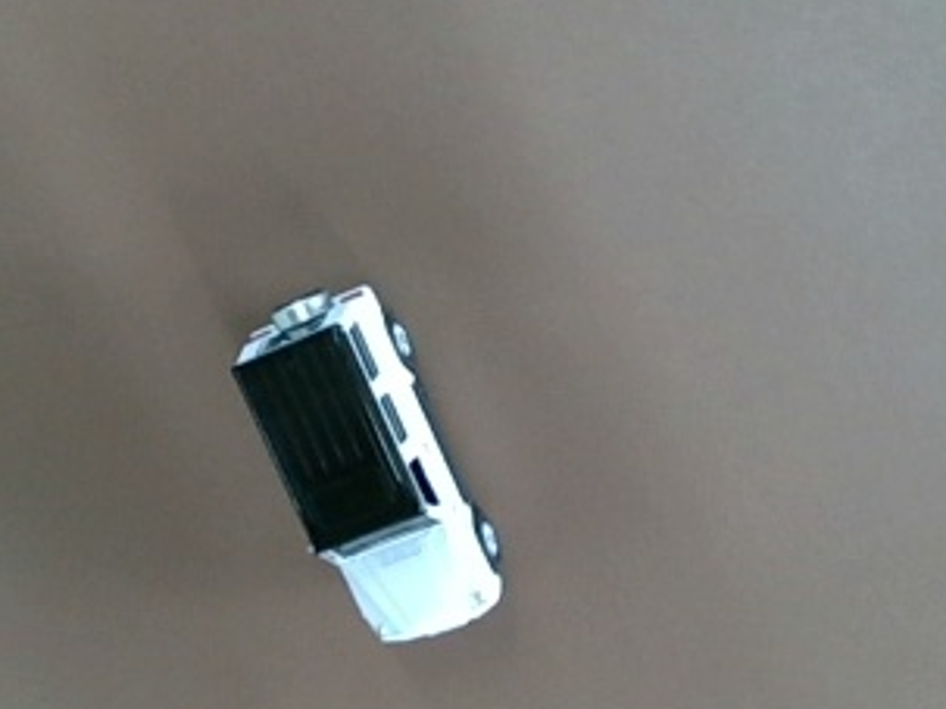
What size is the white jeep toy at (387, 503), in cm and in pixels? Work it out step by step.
Actual span ≈ 12.8 cm
Edge pixels: (296, 300), (444, 630)
Apparent span = √((444 − 296)² + (630 − 300)²) = 362 px
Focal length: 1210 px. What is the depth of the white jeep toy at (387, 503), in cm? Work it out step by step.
Depth = focal length × actual span / apparent span = 1210 × 12.8 / 362 = 42.8 cm
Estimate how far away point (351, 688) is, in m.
0.472
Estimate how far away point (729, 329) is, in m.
0.418
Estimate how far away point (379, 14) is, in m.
0.424
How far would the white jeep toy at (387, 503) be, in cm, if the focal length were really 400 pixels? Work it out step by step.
Depth = focal length × actual span / apparent span = 400 × 12.8 / 362 = 14.1 cm
